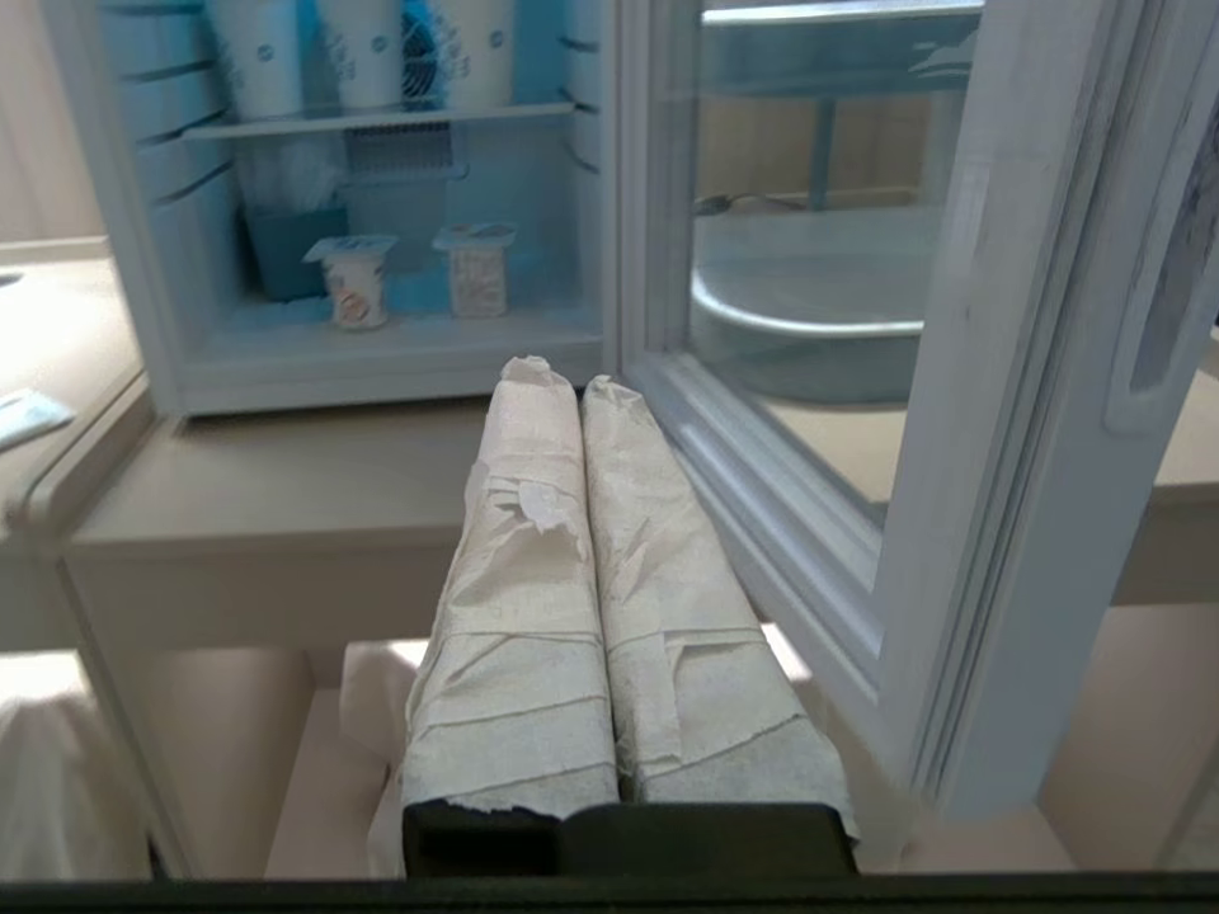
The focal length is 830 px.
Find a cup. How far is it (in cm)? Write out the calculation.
Pixel: (363, 42)
Endpoints: (327, 55), (402, 53)
Apparent span = √((402 − 327)² + (55 − 53)²) = 75 px
Physical span ≈ 5.9 cm
Distance from the camera = focal length × physical span / apparent span = 830 × 5.9 / 75 = 65.3 cm
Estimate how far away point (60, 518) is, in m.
0.523
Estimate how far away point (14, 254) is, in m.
1.110
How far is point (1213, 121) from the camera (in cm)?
18.3
